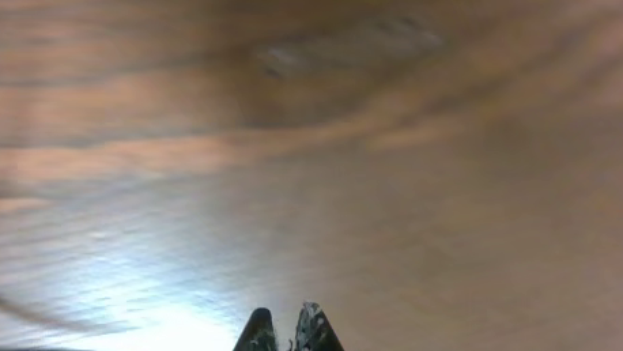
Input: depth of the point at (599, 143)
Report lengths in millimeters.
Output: about 231 mm
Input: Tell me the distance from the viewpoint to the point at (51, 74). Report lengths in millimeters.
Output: about 171 mm
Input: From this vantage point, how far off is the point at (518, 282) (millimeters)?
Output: about 228 mm
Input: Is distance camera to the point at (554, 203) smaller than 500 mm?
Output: yes
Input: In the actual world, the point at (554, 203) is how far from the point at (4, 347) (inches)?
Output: about 10.4 in
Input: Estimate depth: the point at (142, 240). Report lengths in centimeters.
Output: about 18.5 cm
